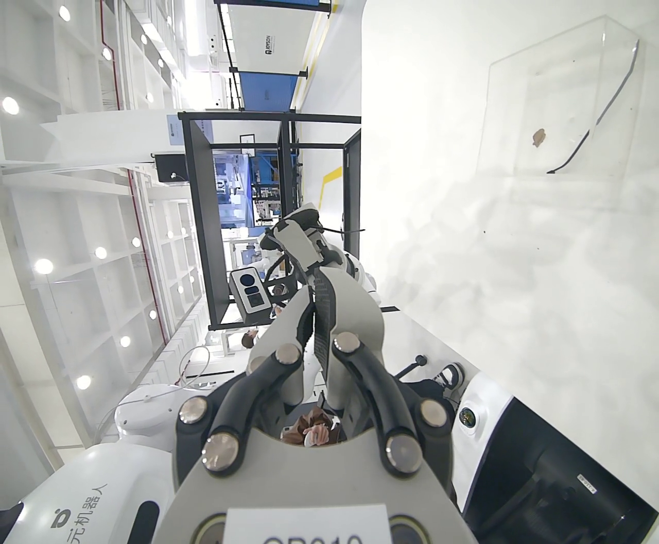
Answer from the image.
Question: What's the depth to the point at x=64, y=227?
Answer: It's about 283 centimeters away.

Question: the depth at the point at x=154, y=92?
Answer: About 406 centimeters from the camera.

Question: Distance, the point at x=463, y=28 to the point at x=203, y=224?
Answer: Roughly 85 centimeters in a straight line.

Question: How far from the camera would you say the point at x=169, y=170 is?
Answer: The point at x=169, y=170 sits about 332 centimeters away.

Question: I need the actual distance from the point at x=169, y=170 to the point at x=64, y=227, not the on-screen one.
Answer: Roughly 143 centimeters in a straight line.

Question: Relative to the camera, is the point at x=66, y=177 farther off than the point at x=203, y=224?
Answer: yes

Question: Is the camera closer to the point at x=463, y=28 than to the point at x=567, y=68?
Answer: no

